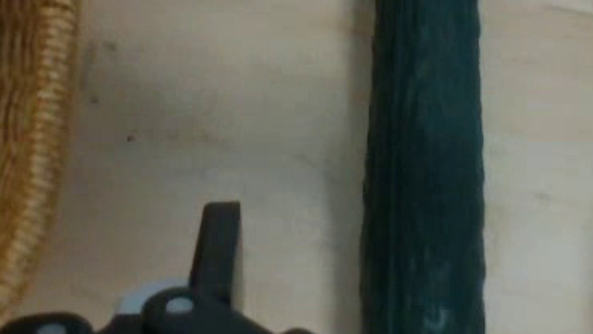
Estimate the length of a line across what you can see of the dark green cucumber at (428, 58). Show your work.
True size: about 3.3 cm
Opposite edges: (374, 58), (477, 59)
Size in pixels = sqrt((477 - 374)^2 + (59 - 58)^2) = 103 px
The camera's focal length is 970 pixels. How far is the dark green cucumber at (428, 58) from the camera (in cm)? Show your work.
Distance from the camera = focal length * true size / size in pixels = 970 * 3.3 / 103 = 31.1 cm
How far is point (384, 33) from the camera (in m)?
0.318
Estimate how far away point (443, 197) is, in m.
0.298
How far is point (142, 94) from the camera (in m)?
0.333
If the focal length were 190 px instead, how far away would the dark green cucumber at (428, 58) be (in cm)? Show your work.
Distance from the camera = focal length * true size / size in pixels = 190 * 3.3 / 103 = 6.1 cm
